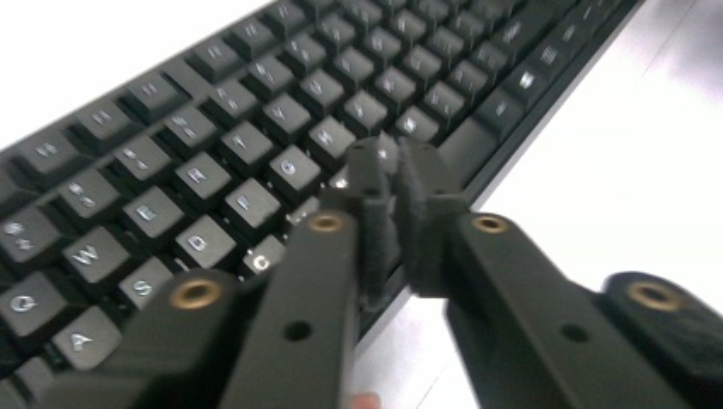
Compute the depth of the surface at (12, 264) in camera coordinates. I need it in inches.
4.1 inches
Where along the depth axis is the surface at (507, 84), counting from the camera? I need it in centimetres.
16.3 centimetres
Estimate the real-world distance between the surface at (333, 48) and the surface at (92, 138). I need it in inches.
3.8 inches
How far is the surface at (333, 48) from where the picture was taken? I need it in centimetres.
15.7 centimetres
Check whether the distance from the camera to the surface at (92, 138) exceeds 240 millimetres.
No
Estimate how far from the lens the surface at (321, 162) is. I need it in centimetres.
13.5 centimetres
